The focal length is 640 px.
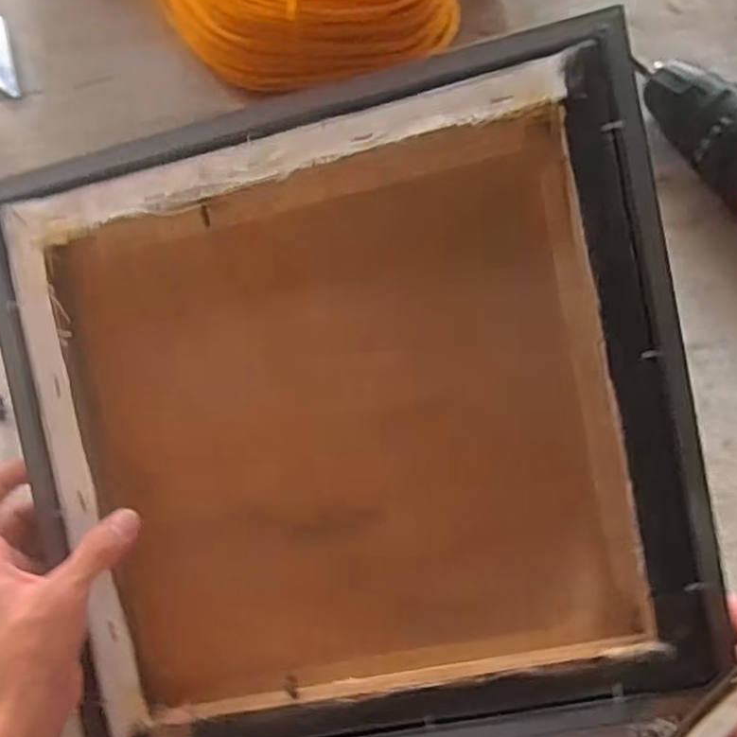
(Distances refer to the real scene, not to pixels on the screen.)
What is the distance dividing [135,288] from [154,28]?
0.323m

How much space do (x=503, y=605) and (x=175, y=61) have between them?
0.489 meters

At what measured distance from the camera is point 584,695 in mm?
309

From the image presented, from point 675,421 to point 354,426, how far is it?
0.507ft

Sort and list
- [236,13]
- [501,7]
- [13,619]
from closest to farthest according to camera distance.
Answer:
[13,619] → [236,13] → [501,7]

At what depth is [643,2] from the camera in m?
0.559

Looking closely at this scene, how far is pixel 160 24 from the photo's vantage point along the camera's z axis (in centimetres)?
56.7

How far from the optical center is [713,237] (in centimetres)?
48.1

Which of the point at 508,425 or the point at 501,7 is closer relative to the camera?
the point at 508,425

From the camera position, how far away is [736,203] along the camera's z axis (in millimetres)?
483

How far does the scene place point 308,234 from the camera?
35.3cm

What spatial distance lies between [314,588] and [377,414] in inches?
3.94

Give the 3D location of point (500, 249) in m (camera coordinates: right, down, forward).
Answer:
(0.065, -0.056, 0.357)

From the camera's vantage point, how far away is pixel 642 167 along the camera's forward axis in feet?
1.109

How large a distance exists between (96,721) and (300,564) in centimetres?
14.0

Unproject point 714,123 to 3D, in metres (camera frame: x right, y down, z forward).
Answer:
(0.217, -0.149, 0.478)

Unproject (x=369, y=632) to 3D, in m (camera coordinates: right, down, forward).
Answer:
(0.000, 0.145, 0.331)

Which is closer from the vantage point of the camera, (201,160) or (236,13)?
(201,160)

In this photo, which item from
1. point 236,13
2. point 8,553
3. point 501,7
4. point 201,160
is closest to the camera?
point 8,553

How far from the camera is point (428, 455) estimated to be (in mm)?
350

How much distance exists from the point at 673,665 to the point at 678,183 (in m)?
0.331

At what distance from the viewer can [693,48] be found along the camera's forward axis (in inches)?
21.42
